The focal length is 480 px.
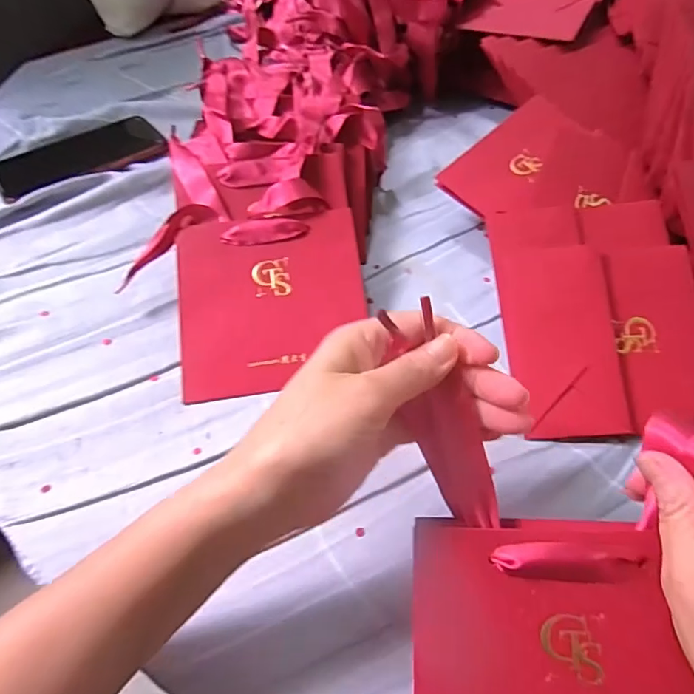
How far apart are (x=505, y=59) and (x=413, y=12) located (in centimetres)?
11.3

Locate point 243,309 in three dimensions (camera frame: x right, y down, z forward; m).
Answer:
(-0.076, -0.030, 0.371)

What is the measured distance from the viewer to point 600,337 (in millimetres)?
331

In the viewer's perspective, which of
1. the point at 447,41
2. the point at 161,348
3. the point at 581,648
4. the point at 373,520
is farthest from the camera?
the point at 447,41

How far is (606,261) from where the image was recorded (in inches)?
13.57

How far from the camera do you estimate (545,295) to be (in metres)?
0.34

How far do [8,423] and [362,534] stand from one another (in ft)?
0.83

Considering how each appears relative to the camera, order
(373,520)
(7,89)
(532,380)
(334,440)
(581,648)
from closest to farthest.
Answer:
(334,440)
(581,648)
(373,520)
(532,380)
(7,89)

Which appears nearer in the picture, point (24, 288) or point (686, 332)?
point (686, 332)

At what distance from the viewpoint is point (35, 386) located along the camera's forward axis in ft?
1.21

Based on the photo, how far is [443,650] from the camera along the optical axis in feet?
0.73

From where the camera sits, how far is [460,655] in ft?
0.73

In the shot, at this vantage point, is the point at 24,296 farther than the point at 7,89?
No

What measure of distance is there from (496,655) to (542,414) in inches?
6.19

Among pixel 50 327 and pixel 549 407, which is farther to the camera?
pixel 50 327

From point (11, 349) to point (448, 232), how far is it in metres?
0.37

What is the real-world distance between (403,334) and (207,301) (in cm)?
20.0

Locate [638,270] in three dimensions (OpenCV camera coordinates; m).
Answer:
(0.222, -0.059, 0.349)

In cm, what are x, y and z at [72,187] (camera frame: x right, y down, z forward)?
(-26.6, -15.8, 49.0)

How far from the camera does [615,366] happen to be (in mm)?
325

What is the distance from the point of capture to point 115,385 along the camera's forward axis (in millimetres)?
365

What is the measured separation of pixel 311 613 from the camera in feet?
0.91

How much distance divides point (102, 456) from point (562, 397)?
1.021 ft
